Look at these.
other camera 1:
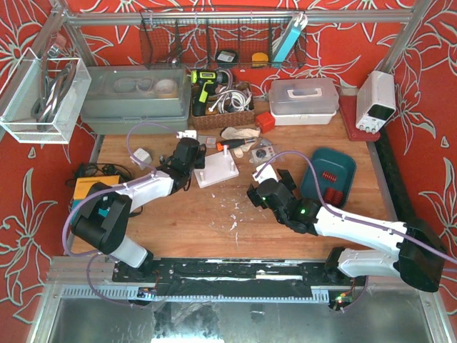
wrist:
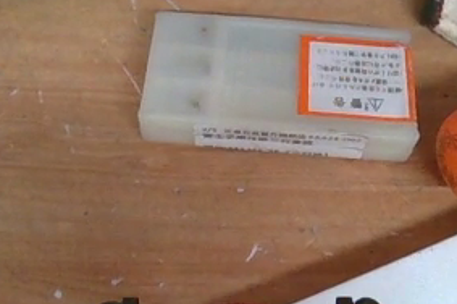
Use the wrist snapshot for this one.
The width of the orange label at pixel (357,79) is 4.0 centimeters.
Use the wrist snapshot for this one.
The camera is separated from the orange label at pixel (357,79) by 22.7 centimeters.
